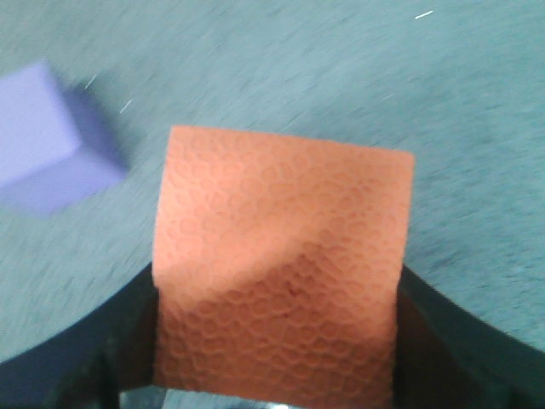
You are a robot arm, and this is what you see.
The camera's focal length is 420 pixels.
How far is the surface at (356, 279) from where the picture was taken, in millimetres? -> 92 mm
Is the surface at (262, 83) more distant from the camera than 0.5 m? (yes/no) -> no
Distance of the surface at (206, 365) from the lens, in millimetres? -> 90 mm
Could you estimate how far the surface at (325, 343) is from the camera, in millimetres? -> 90 mm
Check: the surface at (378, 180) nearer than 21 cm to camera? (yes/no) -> yes
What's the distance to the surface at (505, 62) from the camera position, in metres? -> 0.202 m
